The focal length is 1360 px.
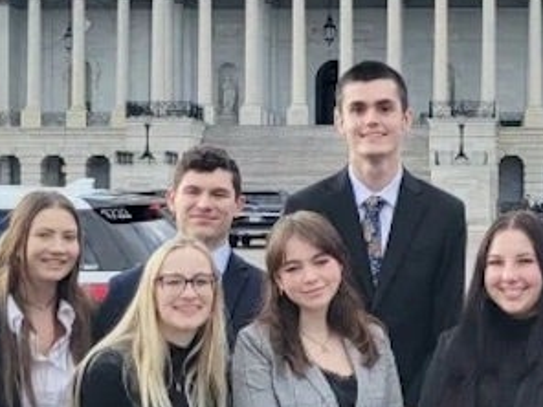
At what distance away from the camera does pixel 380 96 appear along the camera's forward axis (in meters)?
7.48

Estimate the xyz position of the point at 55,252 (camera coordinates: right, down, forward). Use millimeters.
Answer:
(-1121, 255, 7224)

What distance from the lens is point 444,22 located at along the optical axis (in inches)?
2707

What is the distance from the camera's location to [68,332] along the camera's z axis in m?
7.26

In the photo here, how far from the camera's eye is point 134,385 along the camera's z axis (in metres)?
6.27

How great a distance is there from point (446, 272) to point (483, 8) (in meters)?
63.8

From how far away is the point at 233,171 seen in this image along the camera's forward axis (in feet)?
25.8

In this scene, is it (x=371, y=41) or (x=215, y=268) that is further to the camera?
(x=371, y=41)

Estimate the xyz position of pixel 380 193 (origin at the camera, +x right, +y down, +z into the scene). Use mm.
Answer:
(623, -58, 7755)

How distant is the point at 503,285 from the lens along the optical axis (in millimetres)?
6248

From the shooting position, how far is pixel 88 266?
39.7 ft

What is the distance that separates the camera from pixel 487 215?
56333 millimetres

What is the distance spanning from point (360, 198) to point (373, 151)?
363 millimetres

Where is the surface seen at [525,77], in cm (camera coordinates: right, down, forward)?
(1397, -693, 7425)

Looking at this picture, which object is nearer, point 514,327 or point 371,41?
point 514,327

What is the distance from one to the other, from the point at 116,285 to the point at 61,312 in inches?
12.8

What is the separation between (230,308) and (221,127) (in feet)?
201

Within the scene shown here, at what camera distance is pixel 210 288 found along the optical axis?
6.39m

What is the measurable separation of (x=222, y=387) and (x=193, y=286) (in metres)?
0.49

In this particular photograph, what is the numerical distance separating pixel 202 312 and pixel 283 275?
1.44 ft

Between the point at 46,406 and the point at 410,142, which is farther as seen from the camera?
the point at 410,142
